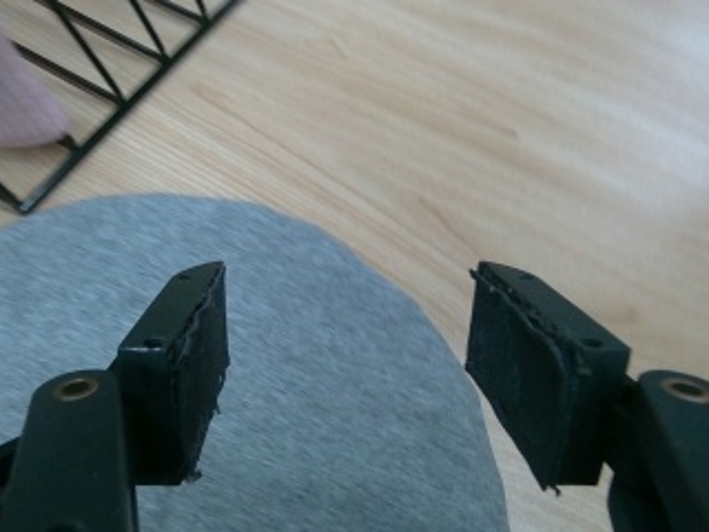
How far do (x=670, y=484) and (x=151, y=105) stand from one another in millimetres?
222

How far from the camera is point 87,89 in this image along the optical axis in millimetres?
208

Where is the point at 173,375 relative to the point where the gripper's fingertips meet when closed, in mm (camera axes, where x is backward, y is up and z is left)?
(44, -10, 25)

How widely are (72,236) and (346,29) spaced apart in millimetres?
167

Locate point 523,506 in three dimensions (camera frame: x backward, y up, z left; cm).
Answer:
(-16.8, -8.1, -5.7)

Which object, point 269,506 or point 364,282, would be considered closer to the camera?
point 269,506

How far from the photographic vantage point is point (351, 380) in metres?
0.170

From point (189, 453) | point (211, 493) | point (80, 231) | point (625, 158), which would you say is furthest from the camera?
point (625, 158)

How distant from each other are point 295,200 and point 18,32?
0.161 metres

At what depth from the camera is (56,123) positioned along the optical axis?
0.625 feet

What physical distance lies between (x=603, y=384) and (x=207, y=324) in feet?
0.212

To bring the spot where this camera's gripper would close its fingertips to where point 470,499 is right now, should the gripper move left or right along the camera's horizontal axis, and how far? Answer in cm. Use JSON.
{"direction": "right", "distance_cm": 3.9}

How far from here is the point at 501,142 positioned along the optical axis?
23.0 centimetres

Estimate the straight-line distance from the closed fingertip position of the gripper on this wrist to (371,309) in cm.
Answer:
6.9

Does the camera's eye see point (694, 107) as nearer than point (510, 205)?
No

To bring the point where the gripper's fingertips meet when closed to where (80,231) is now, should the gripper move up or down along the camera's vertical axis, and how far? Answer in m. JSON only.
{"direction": "up", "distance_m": 0.019}

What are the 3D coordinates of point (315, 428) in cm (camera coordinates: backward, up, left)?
(-16.1, -5.5, 1.3)

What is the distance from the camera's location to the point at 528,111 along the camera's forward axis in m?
0.240

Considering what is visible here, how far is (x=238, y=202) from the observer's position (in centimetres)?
19.0

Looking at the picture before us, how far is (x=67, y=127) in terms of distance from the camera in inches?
7.72

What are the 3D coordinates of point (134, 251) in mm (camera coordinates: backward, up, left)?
(-175, 5, 84)

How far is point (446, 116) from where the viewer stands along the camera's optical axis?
0.232 metres

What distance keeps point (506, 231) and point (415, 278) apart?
0.154ft

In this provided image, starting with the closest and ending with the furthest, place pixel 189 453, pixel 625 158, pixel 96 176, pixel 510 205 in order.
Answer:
pixel 189 453, pixel 96 176, pixel 510 205, pixel 625 158

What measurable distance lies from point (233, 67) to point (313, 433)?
0.560 feet

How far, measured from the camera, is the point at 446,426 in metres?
0.164
